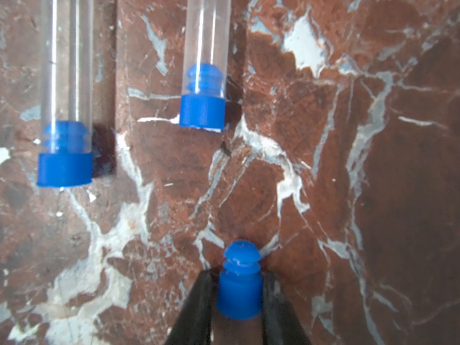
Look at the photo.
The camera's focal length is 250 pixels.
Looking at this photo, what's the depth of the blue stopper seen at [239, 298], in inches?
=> Seen from the camera, the blue stopper seen at [239, 298] lies at a depth of 3.4 in.
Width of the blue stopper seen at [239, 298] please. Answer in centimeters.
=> In reality, the blue stopper seen at [239, 298] is 1.5 cm wide.
